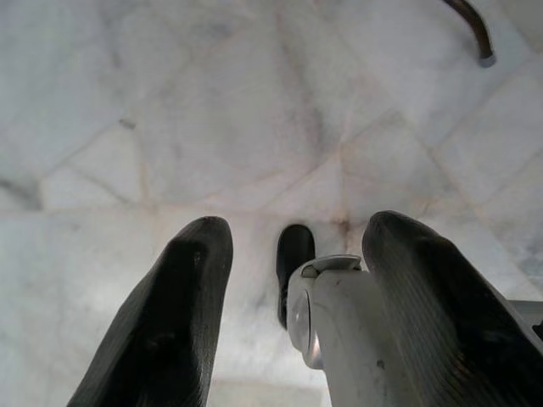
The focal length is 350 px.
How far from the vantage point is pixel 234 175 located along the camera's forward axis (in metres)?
0.667

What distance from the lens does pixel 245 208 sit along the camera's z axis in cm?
66.7

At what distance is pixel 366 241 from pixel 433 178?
2.090 feet

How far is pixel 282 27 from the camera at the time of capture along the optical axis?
2.225ft

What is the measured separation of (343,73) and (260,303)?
478 mm

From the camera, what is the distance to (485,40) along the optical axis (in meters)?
0.627

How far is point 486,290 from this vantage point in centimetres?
6.6

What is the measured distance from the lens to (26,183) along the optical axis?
2.183 feet

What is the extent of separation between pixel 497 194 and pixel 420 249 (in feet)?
2.392

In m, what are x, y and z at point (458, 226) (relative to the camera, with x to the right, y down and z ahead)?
(0.360, 0.043, 0.674)

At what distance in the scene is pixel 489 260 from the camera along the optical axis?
67.5 cm

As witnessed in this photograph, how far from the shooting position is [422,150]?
67.6 cm

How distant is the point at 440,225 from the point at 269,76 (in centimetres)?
44.4

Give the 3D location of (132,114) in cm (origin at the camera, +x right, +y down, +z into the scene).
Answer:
(-27.7, -17.8, 66.9)

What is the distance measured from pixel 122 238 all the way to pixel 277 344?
362 mm

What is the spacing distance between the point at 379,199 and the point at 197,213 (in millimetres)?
354

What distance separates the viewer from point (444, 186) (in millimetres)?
675

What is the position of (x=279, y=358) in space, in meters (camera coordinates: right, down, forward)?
(0.009, 0.294, 0.661)
